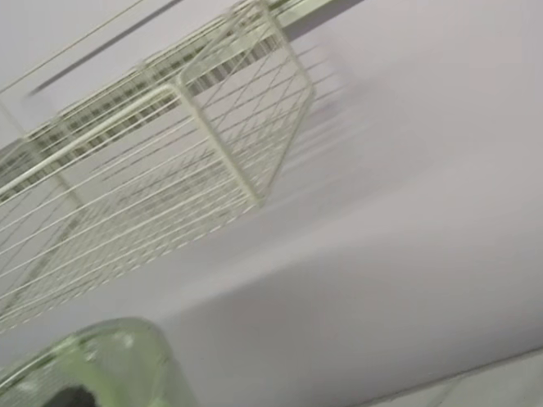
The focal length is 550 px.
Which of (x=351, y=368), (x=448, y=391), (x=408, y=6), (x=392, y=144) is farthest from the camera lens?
(x=351, y=368)

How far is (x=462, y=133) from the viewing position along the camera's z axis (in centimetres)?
44.9

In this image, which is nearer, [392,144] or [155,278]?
[392,144]

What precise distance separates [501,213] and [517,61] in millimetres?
137

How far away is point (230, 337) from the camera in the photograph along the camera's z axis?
2.146 feet

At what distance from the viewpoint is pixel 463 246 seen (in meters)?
0.509

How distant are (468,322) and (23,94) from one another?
0.470 metres

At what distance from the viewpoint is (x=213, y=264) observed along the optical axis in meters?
0.604

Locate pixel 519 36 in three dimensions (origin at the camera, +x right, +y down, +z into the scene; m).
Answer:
(0.193, -0.119, 0.391)

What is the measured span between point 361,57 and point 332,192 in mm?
129

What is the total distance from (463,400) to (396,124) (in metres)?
0.262

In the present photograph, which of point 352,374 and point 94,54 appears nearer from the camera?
point 94,54

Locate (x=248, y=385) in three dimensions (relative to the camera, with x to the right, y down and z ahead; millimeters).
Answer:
(-19, 187, 688)

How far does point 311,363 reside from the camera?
0.642 meters

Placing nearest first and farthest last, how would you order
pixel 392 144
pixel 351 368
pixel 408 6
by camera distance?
pixel 408 6, pixel 392 144, pixel 351 368

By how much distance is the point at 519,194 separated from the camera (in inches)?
18.28

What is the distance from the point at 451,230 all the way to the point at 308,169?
14.3 cm

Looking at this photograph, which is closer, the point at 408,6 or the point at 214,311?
the point at 408,6

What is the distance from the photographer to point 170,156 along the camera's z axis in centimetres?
52.7

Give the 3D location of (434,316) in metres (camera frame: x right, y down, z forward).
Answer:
(0.167, 0.103, 0.563)

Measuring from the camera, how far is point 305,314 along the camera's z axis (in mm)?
607

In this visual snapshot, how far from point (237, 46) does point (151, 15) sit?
0.261 ft

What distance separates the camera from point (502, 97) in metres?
0.422
